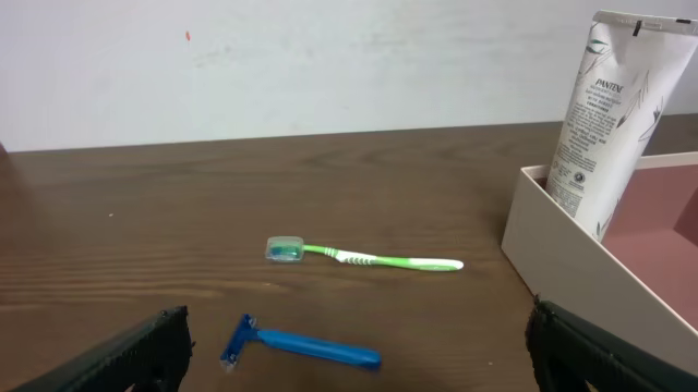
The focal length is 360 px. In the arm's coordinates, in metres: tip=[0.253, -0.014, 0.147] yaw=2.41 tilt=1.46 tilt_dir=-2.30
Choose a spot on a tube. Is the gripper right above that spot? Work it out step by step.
Tube: pixel (640, 47)
Spot straight below the gripper: below the image
Error right in the image ≈ 0.173 m
Error up in the image ≈ 0.163 m
Image right, in the arm's axes = (cos(yaw), sin(yaw)) = (cos(2.41), sin(2.41)) = (-0.744, 0.668)
Image up, in the arm's axes = (-sin(yaw), cos(yaw)) = (-0.668, -0.744)
Move = error right × image right + error up × image up = 0.173 × (-0.744, 0.668) + 0.163 × (-0.668, -0.744) = (-0.238, -0.006) m
New position = tip + move = (0.253, -0.014) + (-0.238, -0.006) = (0.015, -0.020) m
Length of the move = √((-0.238)² + (-0.006)²) = 0.238 m
Lined up (within 0.02 m)? 0.238 ≥ 0.02, so no
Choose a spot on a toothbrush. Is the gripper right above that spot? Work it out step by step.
Toothbrush: pixel (287, 248)
Spot straight below the gripper: below the image
Error right in the image ≈ -0.065 m
Error up in the image ≈ 0.202 m
Image right, in the arm's axes = (cos(yaw), sin(yaw)) = (cos(2.41), sin(2.41)) = (-0.744, 0.668)
Image up, in the arm's axes = (-sin(yaw), cos(yaw)) = (-0.668, -0.744)
Move = error right × image right + error up × image up = -0.065 × (-0.744, 0.668) + 0.202 × (-0.668, -0.744) = (-0.087, -0.194) m
New position = tip + move = (0.253, -0.014) + (-0.087, -0.194) = (0.166, -0.208) m
Length of the move = √((-0.087)² + (-0.194)²) = 0.213 m
Lined up (within 0.02 m)? 0.213 ≥ 0.02, so no
